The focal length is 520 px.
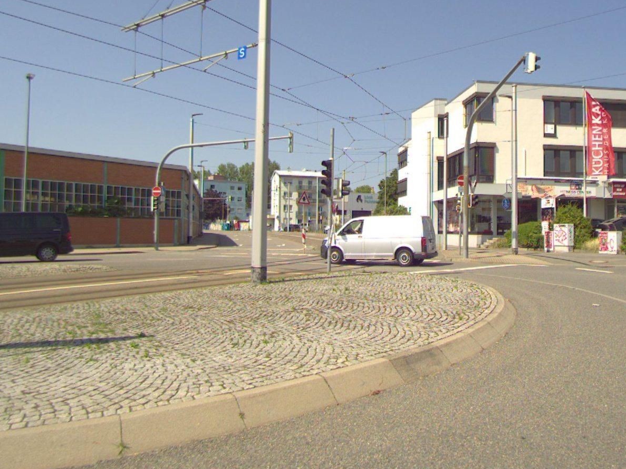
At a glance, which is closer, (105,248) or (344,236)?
(344,236)

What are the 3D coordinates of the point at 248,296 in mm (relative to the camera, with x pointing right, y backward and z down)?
(-1100, -9271, 1043)

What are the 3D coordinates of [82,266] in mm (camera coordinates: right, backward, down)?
(-7311, -17325, 963)

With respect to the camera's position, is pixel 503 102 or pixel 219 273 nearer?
pixel 219 273

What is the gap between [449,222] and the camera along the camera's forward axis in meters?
41.9

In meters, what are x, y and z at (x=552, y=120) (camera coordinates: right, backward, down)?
(17.50, -36.22, -7.96)

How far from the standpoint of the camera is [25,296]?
11.8 m

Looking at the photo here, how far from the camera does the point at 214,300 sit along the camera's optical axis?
9.16 metres

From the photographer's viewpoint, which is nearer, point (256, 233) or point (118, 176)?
point (256, 233)

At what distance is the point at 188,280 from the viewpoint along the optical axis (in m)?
14.9

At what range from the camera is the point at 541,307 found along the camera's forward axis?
8.32 meters

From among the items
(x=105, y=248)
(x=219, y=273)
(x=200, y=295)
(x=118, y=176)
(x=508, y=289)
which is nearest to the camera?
(x=200, y=295)

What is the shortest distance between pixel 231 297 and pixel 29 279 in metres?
8.50

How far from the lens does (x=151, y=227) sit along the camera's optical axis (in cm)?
3604

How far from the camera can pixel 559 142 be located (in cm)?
3612

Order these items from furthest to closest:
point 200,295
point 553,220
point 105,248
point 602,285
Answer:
point 105,248
point 553,220
point 602,285
point 200,295

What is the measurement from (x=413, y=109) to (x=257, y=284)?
39.2m

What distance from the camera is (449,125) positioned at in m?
41.6

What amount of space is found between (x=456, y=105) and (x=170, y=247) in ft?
77.7

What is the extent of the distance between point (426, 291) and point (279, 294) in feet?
8.80

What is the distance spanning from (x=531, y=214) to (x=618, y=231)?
14216mm

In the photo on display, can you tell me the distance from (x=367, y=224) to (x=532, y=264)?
6.56m

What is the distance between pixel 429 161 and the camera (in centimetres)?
4316
